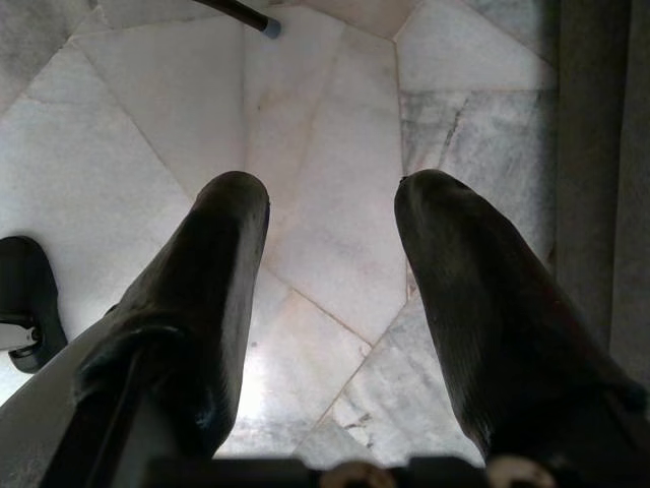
the spot at pixel column 491, row 49 camera distance (mm) ... 671
the spot at pixel column 314, row 289 to the spot at pixel column 253, row 153 dist (mm) ... 232
the spot at pixel column 467, row 177 camera range (mm) ... 679
lens-to-spot at pixel column 401, row 88 distance (mm) ... 653
distance from camera to the spot at pixel column 314, row 289 (mm) ... 648
estimated depth of the spot at pixel column 639, row 302 (mm) ... 466
distance from the spot at pixel column 491, row 49 to the spot at pixel column 467, row 177 (mm) ... 213
